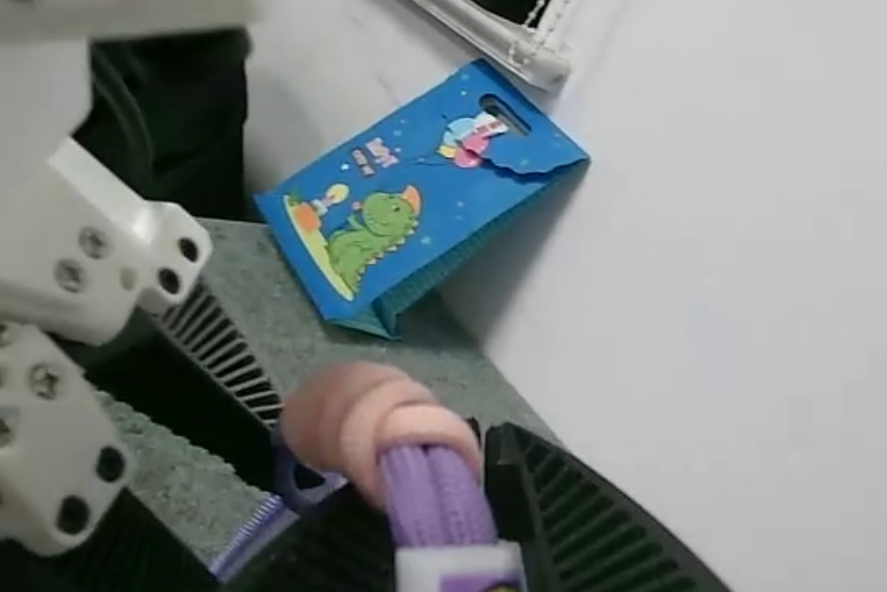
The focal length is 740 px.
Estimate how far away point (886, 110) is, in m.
0.50
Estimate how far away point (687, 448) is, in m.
0.58
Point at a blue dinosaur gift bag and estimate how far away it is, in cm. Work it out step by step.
Location: (420, 192)
Opposite edges: (302, 281), (551, 123)
Size in pixels = sqrt((551 - 302)**2 + (281 - 123)**2) = 295 px
Real size ~ 26.9 cm
Depth = focal length * real size / size in pixels = 740 * 26.9 / 295 = 67.5 cm
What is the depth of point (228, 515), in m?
0.42
